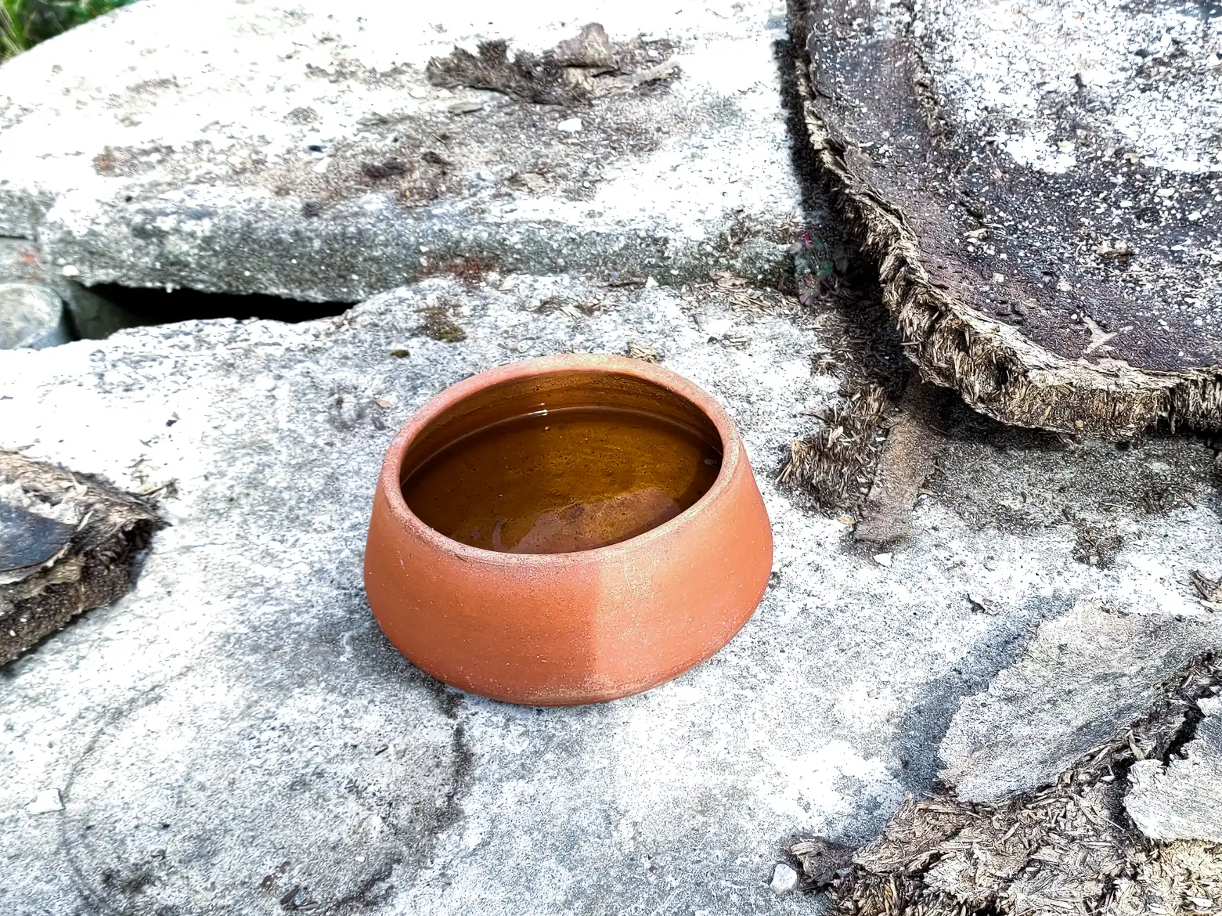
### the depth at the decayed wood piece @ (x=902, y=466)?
The camera is 99.8 centimetres from the decayed wood piece @ (x=902, y=466).

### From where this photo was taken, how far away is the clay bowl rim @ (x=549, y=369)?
The camera is 91.1 centimetres from the clay bowl rim @ (x=549, y=369).

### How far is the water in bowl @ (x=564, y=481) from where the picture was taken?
It's roughly 93.3 centimetres from the lens.

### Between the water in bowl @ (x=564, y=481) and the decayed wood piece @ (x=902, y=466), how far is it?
Roughly 18.2 centimetres.

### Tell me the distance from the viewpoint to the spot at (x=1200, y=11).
Looks like 120.8 centimetres.

